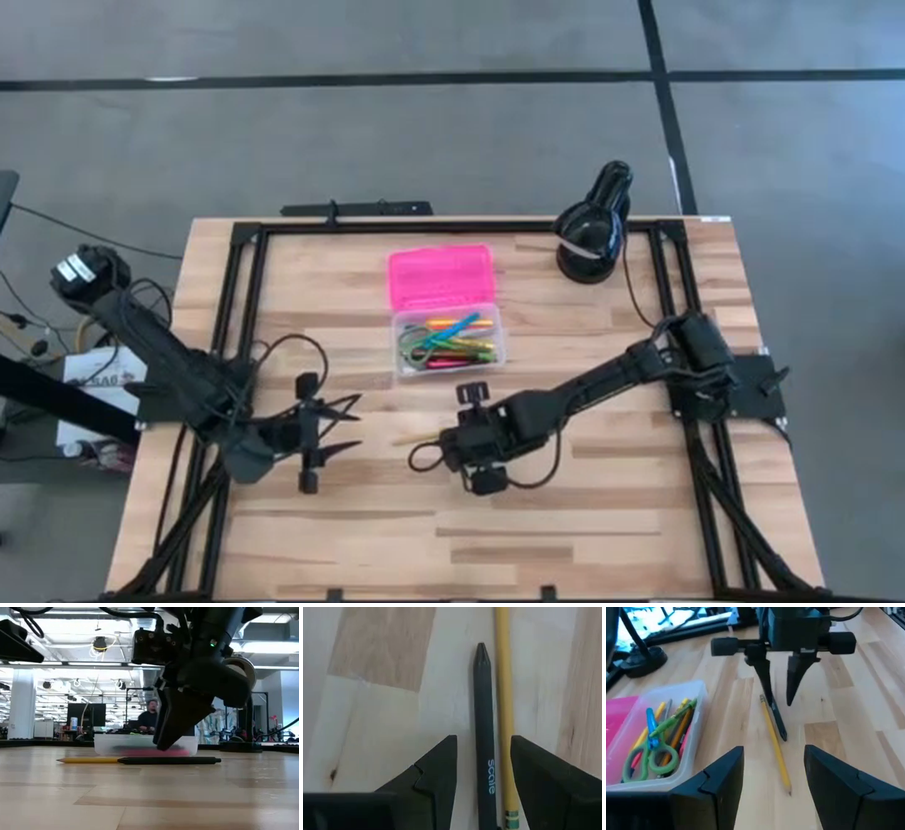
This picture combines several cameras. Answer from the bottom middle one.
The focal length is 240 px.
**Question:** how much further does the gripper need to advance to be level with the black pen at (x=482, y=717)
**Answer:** 1.8 centimeters.

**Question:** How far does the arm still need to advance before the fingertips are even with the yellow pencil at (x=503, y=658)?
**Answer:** 3.6 centimeters.

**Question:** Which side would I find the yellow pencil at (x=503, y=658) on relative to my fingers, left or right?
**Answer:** Right.

